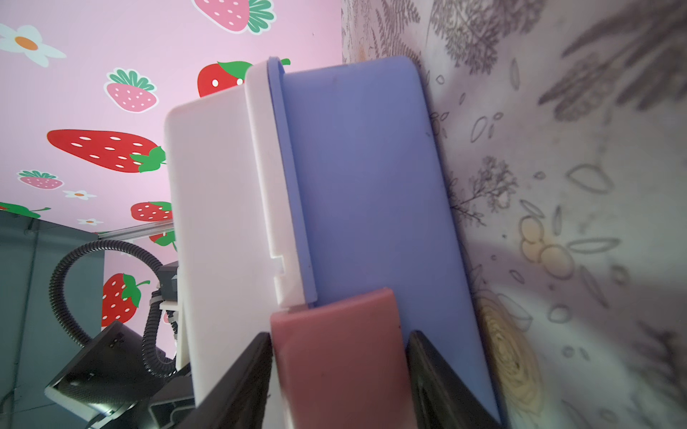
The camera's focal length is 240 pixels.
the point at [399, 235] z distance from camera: 0.102 m
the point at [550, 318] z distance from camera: 0.069 m
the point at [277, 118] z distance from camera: 0.101 m
